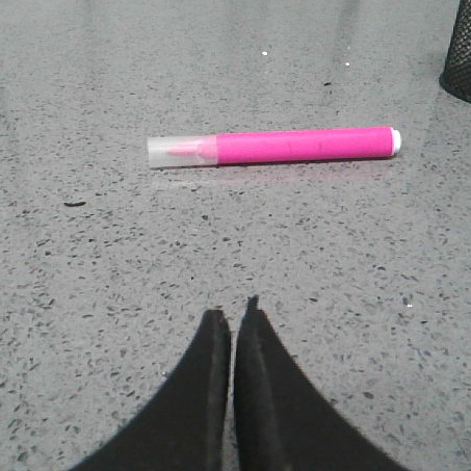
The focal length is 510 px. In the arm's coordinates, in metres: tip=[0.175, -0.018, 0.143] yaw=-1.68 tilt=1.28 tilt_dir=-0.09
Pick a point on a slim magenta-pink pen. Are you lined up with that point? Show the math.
Slim magenta-pink pen: pixel (294, 146)
Going straight down, the gripper lands at: (238, 445)
Offset right in the picture ≈ 0.030 m
Offset up in the picture ≈ 0.153 m
Picture right, in the arm's axes = (cos(yaw), sin(yaw)) = (cos(-1.68), sin(-1.68)) = (-0.109, -0.994)
Picture up, in the arm's axes = (-sin(yaw), cos(yaw)) = (0.994, -0.109)
Move = offset right · picture right + offset up · picture up = 0.030 · (-0.109, -0.994) + 0.153 · (0.994, -0.109) = (0.149, -0.046) m
New position = tip + move = (0.175, -0.018) + (0.149, -0.046) = (0.324, -0.064) m
Distance to move = √(0.149² + (-0.046)²) = 0.156 m
Lined up (within 0.02 m)? 0.156 ≥ 0.02, so no
